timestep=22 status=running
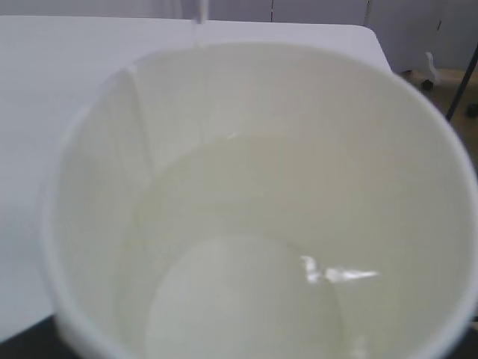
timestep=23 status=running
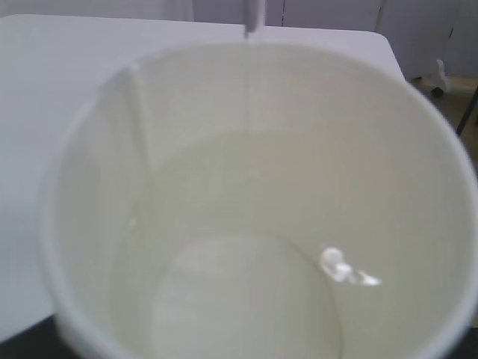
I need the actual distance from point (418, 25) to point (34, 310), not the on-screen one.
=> 188.4 cm
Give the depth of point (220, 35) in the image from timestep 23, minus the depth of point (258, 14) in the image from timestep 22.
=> -118.3 cm
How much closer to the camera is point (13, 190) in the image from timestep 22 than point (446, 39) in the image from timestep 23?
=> 141.7 cm
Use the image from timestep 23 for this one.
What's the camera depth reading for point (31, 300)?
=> 22.1 cm
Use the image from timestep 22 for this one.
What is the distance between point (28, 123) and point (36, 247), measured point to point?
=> 16.1 cm
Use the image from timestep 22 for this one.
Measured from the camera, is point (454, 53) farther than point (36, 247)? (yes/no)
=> Yes
